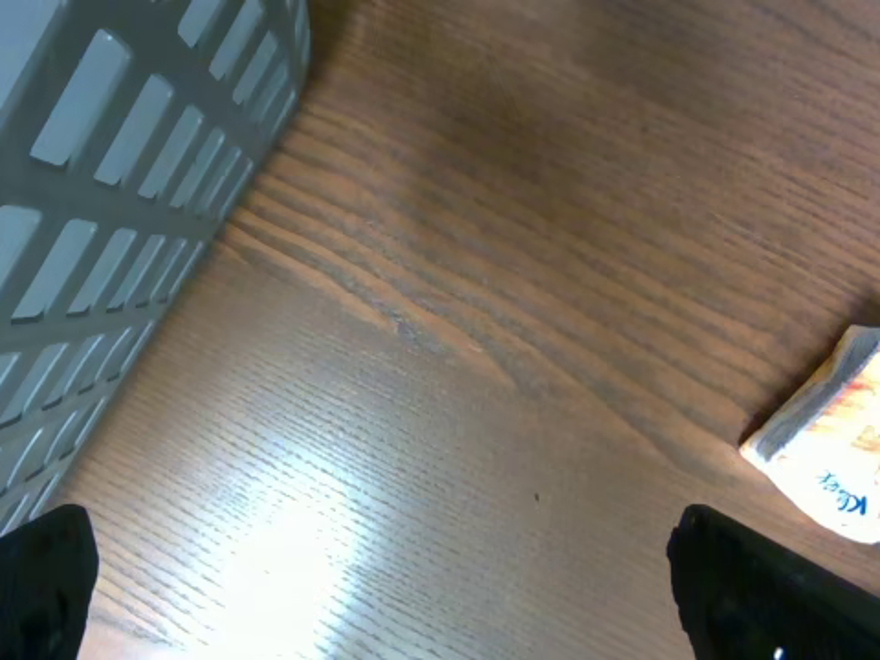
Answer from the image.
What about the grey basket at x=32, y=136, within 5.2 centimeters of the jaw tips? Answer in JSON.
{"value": false}
